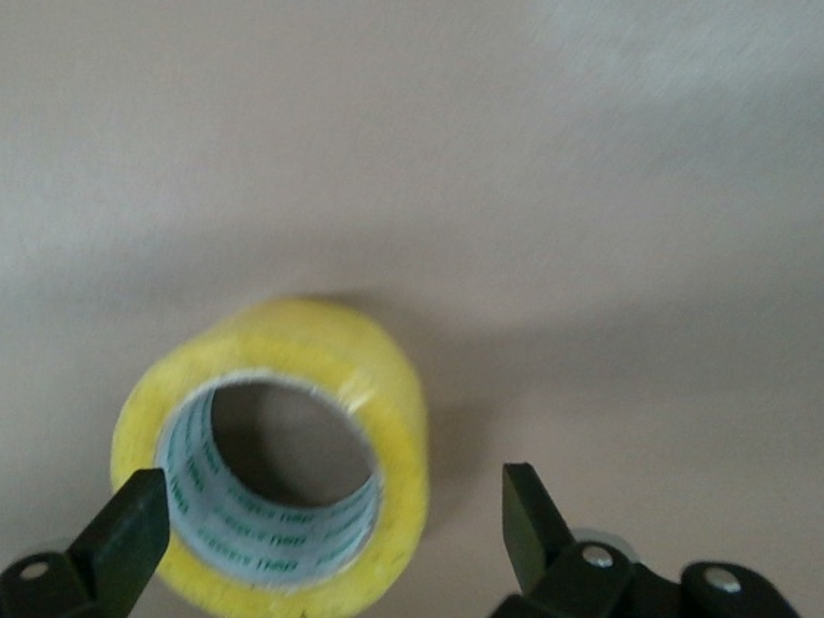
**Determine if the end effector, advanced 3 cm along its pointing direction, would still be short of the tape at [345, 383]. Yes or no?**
No

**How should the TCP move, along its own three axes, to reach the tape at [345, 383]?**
Right 0.2 cm, up 2.3 cm, forward 1.4 cm

